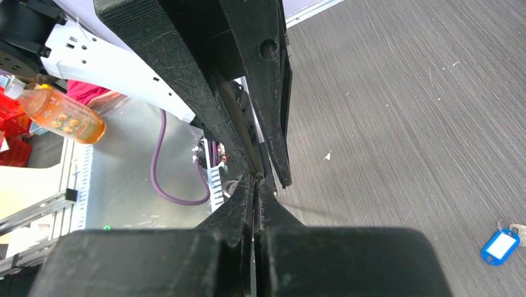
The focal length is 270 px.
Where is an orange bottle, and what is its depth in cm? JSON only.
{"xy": [59, 111], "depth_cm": 59.7}
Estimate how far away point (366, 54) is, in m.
0.485
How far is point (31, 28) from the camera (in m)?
0.315
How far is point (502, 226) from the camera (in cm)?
32.3
